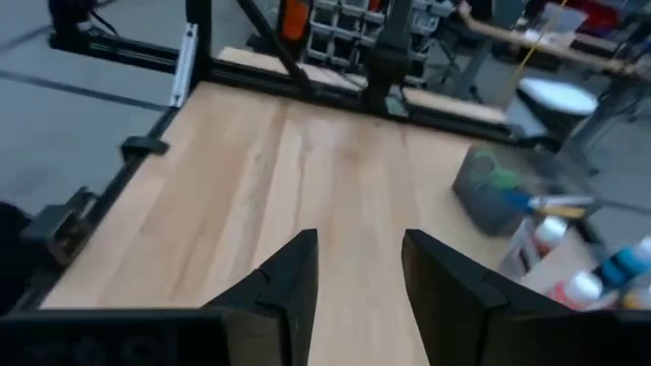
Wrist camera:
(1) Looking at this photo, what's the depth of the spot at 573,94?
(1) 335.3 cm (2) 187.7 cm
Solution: (2) 187.7 cm
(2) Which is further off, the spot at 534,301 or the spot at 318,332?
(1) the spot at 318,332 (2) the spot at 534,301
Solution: (1) the spot at 318,332
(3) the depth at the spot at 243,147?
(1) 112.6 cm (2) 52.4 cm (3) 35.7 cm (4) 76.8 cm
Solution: (2) 52.4 cm
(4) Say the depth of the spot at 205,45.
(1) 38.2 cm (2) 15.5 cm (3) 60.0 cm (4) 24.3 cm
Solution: (3) 60.0 cm
